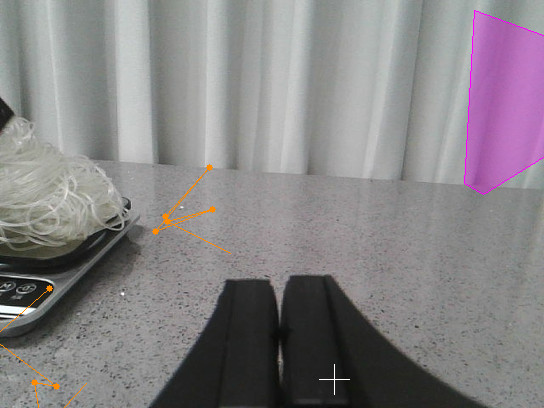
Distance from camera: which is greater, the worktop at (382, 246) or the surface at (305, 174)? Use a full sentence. Of the worktop at (382, 246) and the surface at (305, 174), the one with the larger depth is the surface at (305, 174).
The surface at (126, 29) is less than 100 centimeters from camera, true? Yes
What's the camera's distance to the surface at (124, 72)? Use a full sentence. Seen from the camera, the surface at (124, 72) lies at a depth of 69.1 centimeters.
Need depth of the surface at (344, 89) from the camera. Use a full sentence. The estimated depth of the surface at (344, 89) from the camera is 69.4 centimeters.
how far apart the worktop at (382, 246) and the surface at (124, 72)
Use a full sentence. The 3D distance between the worktop at (382, 246) and the surface at (124, 72) comes to 50.2 centimeters.
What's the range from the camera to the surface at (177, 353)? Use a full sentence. The distance between the lens and the surface at (177, 353) is 27.3 centimeters.
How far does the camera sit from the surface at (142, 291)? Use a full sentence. In camera coordinates, the surface at (142, 291) has a depth of 33.8 centimeters.
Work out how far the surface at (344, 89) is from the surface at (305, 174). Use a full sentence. The direct distance between the surface at (344, 89) and the surface at (305, 174) works out to 15.6 centimeters.
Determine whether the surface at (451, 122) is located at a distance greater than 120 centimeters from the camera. No
